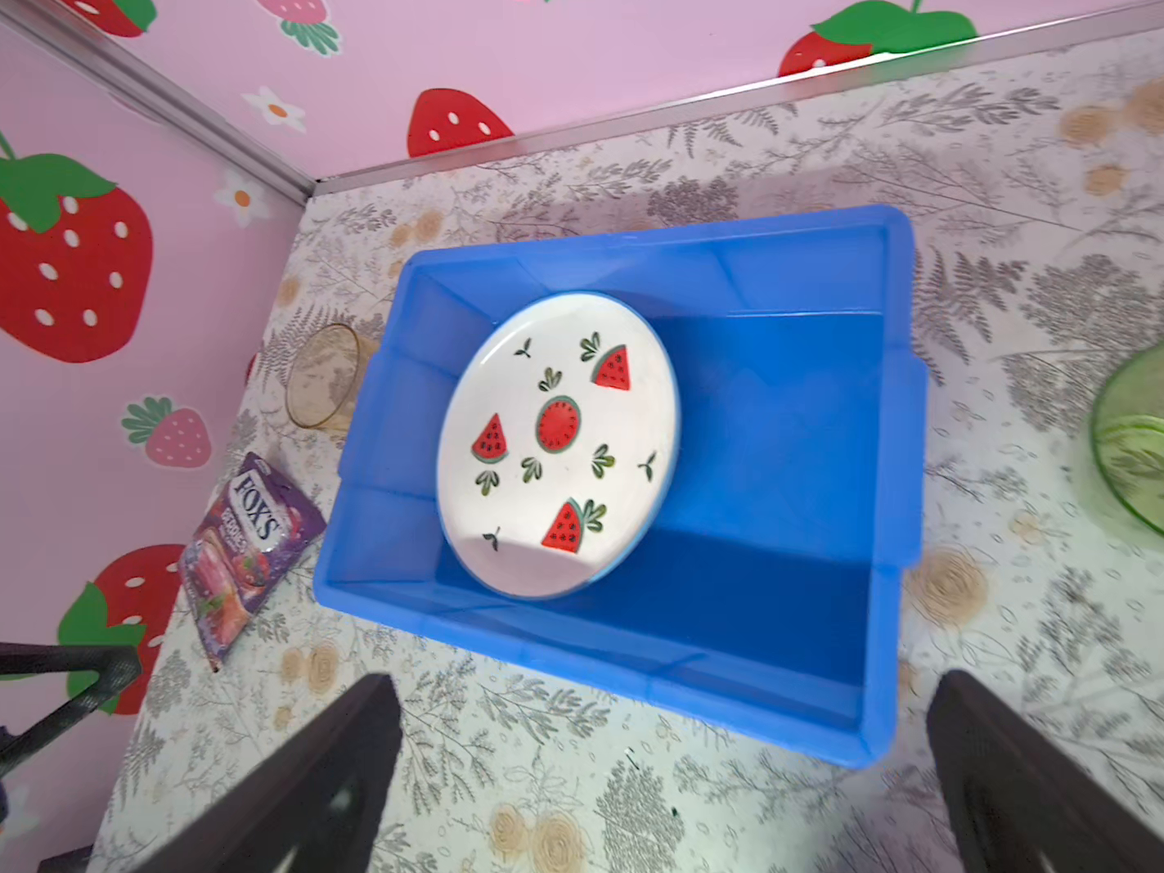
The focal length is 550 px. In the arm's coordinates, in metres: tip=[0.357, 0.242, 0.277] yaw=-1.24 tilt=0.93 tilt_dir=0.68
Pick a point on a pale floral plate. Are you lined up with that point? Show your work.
Pale floral plate: pixel (562, 417)
Where the gripper would land if lowered vertically: (845, 654)
Error right in the image ≈ -0.176 m
Error up in the image ≈ 0.146 m
Image right, in the arm's axes = (cos(yaw), sin(yaw)) = (cos(-1.24), sin(-1.24)) = (0.325, -0.946)
Image up, in the arm's axes = (-sin(yaw), cos(yaw)) = (0.946, 0.325)
Move = error right * image right + error up * image up = -0.176 * (0.325, -0.946) + 0.146 * (0.946, 0.325) = (0.081, 0.214) m
Goal = tip + move = (0.357, 0.242) + (0.081, 0.214) = (0.438, 0.456) m
Length of the move = sqrt(0.081^2 + 0.214^2) = 0.229 m
Lined up (within 0.02 m)? 0.229 >= 0.02, so no
